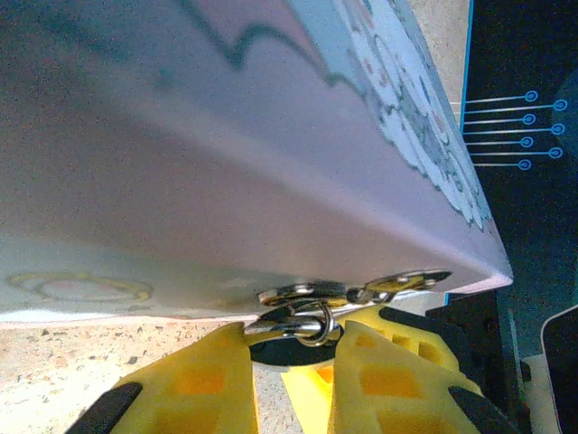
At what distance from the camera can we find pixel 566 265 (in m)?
0.54

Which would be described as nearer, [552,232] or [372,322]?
[372,322]

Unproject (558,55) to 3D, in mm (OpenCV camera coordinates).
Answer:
(423, -252, 546)

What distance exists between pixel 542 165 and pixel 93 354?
0.66 m

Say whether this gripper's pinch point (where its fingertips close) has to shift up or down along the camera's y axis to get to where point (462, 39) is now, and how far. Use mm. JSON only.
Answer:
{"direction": "up", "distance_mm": 307}

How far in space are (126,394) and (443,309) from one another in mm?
161

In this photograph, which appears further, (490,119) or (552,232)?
(490,119)

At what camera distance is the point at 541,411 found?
0.14 meters

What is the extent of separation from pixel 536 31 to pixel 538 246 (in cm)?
34.8

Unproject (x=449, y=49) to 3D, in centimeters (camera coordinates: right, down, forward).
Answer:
(22.2, -23.1, 48.2)

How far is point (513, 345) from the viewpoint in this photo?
15.1 centimetres

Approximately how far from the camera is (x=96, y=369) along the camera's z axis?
5.14 inches

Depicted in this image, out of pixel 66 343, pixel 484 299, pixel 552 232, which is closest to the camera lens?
pixel 66 343

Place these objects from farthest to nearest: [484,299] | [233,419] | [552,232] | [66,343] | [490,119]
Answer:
[490,119]
[552,232]
[484,299]
[66,343]
[233,419]

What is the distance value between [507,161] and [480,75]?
16.0cm

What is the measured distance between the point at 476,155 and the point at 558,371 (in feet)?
1.86

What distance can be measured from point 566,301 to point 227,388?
2.143ft

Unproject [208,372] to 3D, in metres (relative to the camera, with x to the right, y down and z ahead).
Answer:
(-0.015, 0.030, 0.067)

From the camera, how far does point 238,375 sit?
2.65 inches

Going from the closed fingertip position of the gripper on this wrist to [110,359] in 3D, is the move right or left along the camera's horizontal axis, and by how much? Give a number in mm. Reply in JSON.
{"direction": "left", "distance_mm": 70}

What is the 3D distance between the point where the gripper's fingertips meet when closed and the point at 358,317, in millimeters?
53

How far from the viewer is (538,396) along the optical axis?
0.14 m

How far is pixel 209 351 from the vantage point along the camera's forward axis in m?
0.07

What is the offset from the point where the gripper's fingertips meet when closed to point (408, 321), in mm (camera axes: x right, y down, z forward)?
(47, 8, 49)

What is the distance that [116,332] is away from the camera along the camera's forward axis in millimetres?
135

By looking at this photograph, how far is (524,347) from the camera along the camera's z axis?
567mm

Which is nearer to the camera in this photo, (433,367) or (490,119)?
(433,367)
